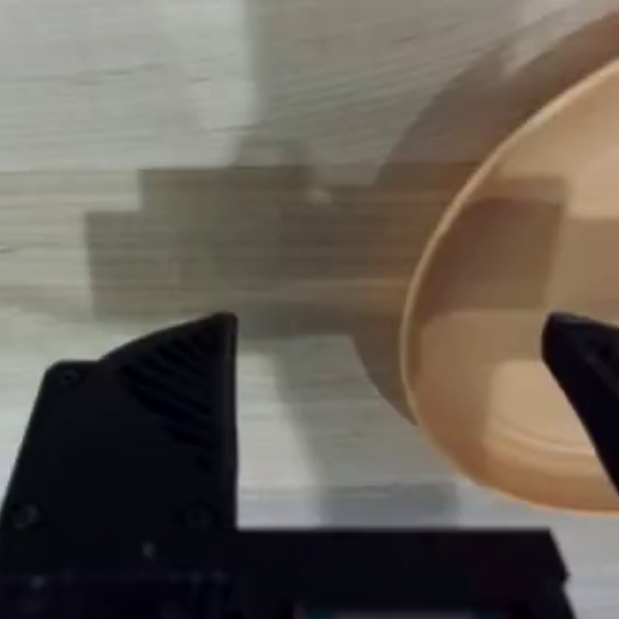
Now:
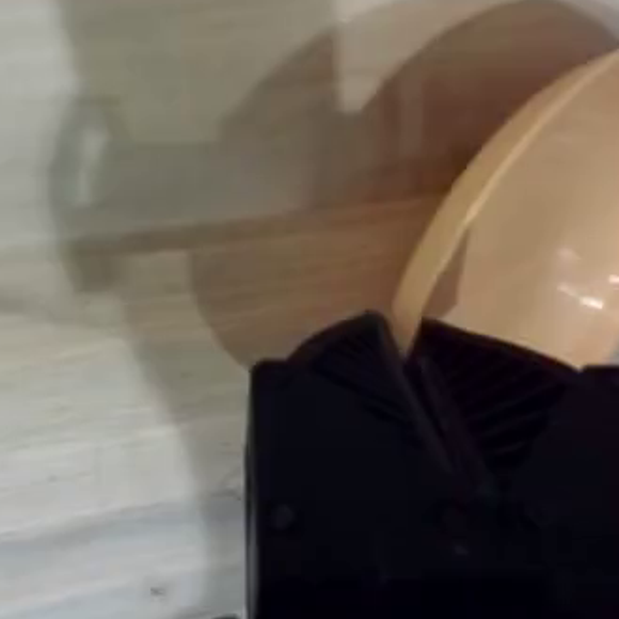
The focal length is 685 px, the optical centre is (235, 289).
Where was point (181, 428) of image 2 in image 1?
[301, 408]
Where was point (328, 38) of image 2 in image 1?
out of view
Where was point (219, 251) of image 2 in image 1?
[387, 203]
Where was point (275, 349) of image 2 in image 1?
[435, 331]
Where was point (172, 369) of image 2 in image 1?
[308, 339]
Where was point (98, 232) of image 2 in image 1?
[247, 163]
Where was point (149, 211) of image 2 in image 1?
[311, 144]
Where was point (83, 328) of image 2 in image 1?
[214, 277]
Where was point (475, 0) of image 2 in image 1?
out of view
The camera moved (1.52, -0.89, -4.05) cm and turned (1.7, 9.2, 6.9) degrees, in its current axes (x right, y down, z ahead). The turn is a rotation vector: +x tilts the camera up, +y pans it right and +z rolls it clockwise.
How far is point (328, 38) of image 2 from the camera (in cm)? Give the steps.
Same point in image 1: out of view, so can't triangulate
Estimated depth ≈ 22.0 cm
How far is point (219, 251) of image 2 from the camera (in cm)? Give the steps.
Same point in image 1: (387, 203)
Lens distortion: small
Corrected for the turn = (387, 203) rotated by (-1.7, -9.2, -6.9) degrees = (265, 214)
Shift in x = 265 − 219 = 46 px
Pixels from centre = 265 − 235 = 30 px
Depth = (focal length × move right − pixels from centre × move ahead) ÷ shift = (685 × 1.52 − 30 × (-4.05)) ÷ 46 = (1041.2 − (-121.5)) ÷ 46 = 1162.7 ÷ 46 = 25.3 cm
